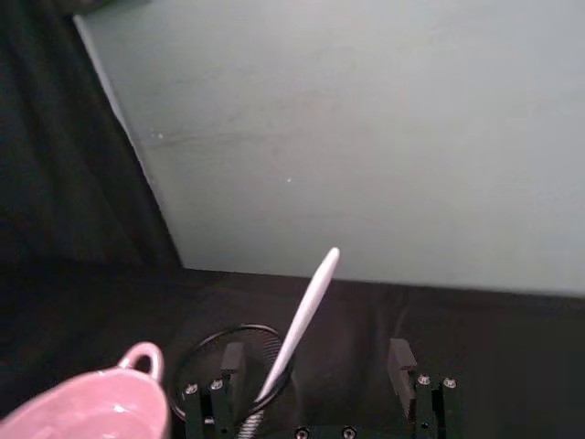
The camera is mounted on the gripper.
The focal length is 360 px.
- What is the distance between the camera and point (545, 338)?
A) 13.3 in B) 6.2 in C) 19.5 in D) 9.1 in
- A) 13.3 in
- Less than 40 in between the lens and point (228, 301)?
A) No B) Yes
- B) Yes
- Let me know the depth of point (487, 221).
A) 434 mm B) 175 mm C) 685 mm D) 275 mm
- C) 685 mm
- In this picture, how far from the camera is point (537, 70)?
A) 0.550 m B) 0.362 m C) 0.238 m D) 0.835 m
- A) 0.550 m
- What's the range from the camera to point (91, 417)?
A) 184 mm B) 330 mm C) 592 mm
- B) 330 mm
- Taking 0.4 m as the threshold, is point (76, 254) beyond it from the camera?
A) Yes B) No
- A) Yes
